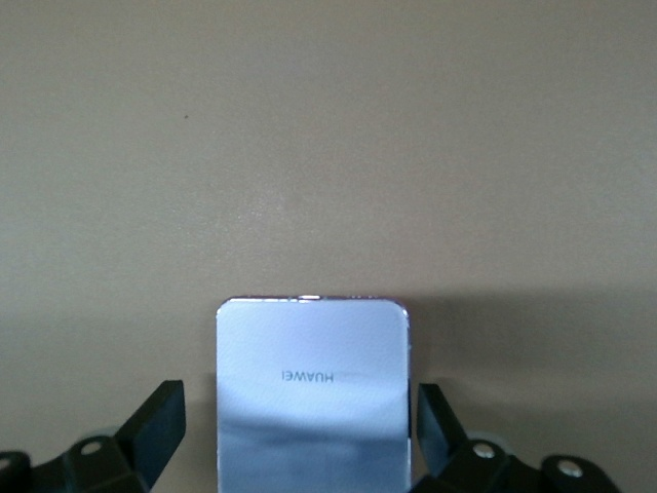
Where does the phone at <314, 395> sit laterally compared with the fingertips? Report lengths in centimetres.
right: 0.5 cm
